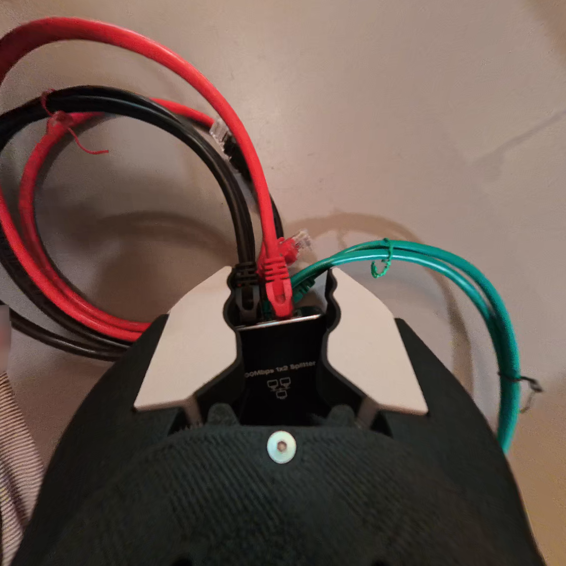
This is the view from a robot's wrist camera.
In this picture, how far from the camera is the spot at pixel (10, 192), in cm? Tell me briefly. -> That's 14.6 cm.
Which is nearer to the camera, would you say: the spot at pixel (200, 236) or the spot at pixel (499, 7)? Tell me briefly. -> The spot at pixel (200, 236), by the look of it.
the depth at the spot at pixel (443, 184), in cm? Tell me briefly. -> Its depth is about 17.1 cm.
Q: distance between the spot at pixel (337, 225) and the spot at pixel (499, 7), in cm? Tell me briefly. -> 22.8 cm or so.
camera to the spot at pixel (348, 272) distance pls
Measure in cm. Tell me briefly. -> Its depth is about 16.0 cm.
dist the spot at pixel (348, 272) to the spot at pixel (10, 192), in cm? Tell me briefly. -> I'd say 21.8 cm.
